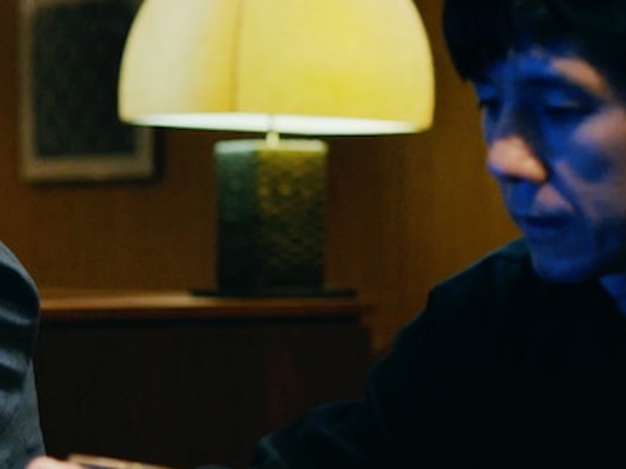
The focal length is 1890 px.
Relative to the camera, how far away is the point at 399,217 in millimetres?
5249

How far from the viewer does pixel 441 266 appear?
5.10m

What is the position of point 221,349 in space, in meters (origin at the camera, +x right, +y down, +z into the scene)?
(-0.20, 0.25, 4.15)

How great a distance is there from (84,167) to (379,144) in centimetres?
139

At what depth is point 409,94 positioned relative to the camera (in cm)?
401

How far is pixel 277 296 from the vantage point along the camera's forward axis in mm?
4199

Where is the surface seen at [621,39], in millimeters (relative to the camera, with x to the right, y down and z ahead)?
(219, -139, 1368)

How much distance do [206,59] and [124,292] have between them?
234 cm

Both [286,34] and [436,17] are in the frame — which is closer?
[286,34]

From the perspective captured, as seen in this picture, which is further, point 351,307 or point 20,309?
point 351,307

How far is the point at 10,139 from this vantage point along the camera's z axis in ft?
22.2

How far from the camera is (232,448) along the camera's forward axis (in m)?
4.17

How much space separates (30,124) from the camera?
259 inches

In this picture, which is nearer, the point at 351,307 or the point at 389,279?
the point at 351,307

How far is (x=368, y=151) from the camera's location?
535 cm

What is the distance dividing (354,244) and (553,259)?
13.2 ft

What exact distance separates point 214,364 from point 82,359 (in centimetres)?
33

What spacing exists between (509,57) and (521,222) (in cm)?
12

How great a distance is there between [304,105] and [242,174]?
38cm

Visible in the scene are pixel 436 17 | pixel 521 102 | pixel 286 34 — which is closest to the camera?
pixel 521 102

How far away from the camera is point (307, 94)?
383 centimetres

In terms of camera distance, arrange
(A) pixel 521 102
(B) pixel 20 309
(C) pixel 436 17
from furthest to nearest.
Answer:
(C) pixel 436 17 → (B) pixel 20 309 → (A) pixel 521 102

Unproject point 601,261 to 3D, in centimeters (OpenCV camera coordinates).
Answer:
(21, 2, 137)
